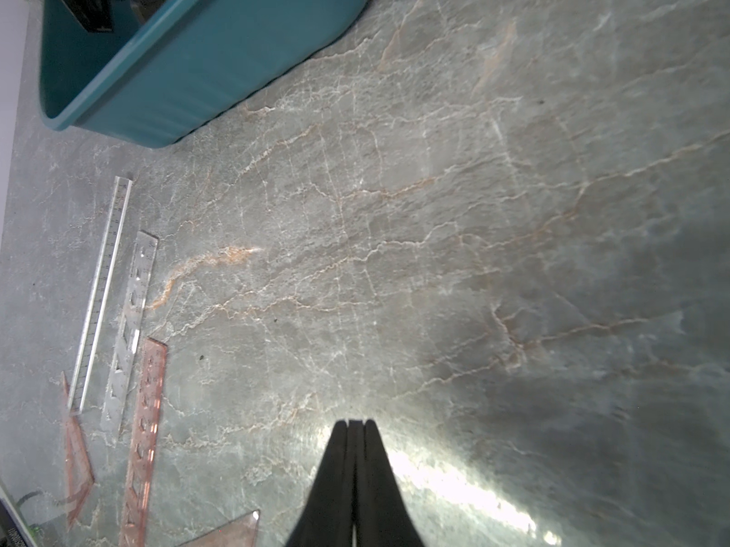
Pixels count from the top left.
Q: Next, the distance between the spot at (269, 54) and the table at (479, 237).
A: 13.7 cm.
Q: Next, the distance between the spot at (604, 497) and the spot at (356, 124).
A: 16.4 cm.
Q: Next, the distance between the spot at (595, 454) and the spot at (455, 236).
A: 8.1 cm.
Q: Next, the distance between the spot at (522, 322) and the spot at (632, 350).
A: 3.0 cm.
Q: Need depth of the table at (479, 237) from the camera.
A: 12.2 cm.
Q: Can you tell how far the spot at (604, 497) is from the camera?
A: 10.1 cm.
